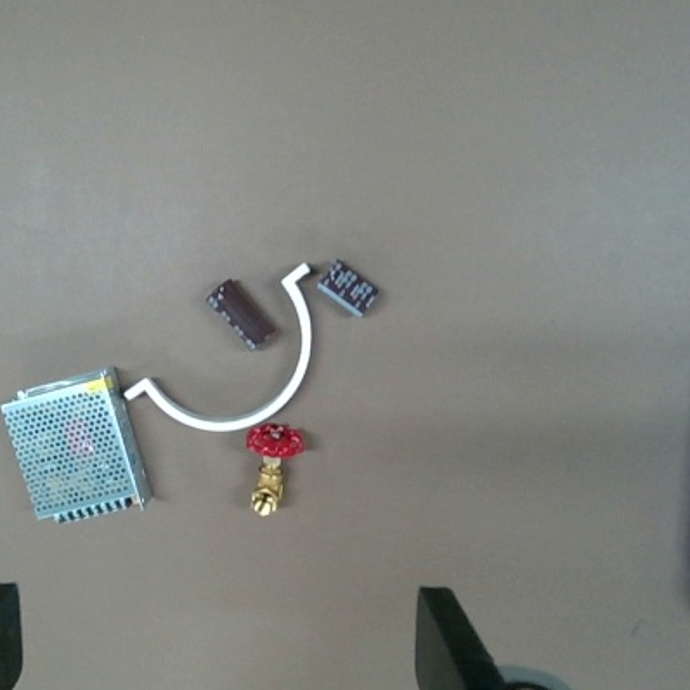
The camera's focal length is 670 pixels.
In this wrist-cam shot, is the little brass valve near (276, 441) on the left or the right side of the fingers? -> Right, as far as I can tell.
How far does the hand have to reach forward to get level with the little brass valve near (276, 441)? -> It's 41.7 cm.
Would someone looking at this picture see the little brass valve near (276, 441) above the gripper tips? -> Yes.
